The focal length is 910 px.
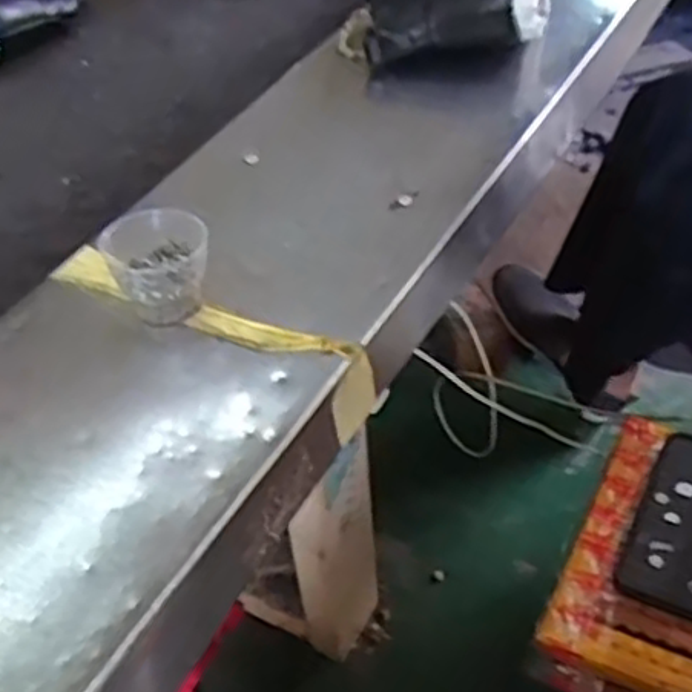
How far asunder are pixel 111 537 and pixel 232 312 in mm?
172

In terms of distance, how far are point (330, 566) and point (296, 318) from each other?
43.5 centimetres

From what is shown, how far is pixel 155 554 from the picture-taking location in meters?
0.444

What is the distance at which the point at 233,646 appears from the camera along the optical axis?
3.704ft

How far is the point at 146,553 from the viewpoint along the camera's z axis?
446 mm

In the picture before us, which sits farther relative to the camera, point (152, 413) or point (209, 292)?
point (209, 292)

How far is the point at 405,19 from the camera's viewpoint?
2.502 feet

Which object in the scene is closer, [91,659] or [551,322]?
[91,659]

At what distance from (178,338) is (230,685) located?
697 mm

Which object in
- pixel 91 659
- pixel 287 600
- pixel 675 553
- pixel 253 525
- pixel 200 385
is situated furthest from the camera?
pixel 287 600

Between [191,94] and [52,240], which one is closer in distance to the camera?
[52,240]

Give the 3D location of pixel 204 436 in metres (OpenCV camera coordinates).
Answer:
(-0.078, 0.050, 0.499)

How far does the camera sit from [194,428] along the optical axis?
503 millimetres

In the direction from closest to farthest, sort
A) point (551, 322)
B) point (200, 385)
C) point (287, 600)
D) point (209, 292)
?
point (200, 385) → point (209, 292) → point (287, 600) → point (551, 322)

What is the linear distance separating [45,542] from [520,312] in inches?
41.75

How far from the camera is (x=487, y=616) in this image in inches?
47.44

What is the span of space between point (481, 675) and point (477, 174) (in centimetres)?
73.4

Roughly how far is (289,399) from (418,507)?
2.791ft

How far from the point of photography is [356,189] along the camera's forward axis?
0.645 meters

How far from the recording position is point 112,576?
0.440m

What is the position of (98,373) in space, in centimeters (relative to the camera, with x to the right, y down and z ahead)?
(-14.7, 1.7, 53.6)

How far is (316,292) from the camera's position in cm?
58.6

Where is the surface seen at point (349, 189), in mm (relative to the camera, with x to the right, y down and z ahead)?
(2, -109, 645)
